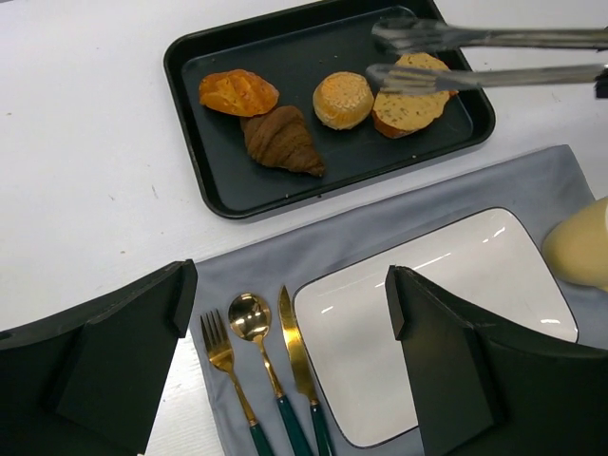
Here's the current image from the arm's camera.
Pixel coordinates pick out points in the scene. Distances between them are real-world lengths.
pixel (383, 421) → pixel (187, 18) length - 20.1 in
pixel (381, 307) → pixel (445, 195) length - 5.6 in
pixel (220, 234) → pixel (250, 318) length - 3.7 in
estimated depth of pixel (381, 307) - 14.3 in
estimated depth of pixel (187, 18) - 18.5 in
pixel (250, 318) camera depth - 14.5 in
